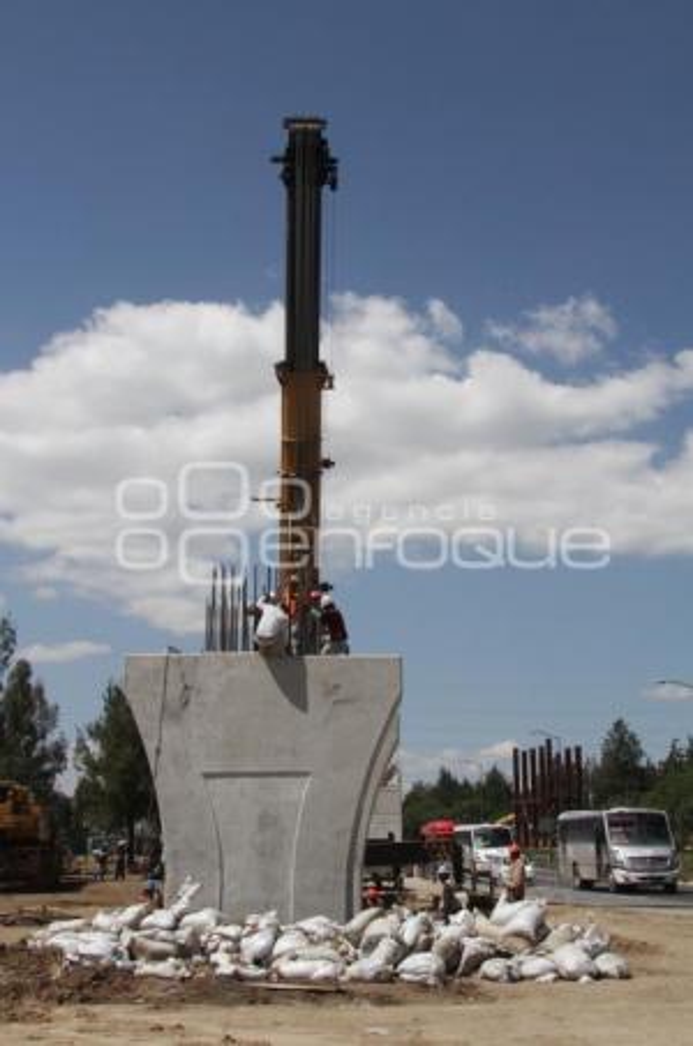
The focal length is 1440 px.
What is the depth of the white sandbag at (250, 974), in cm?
1524.2
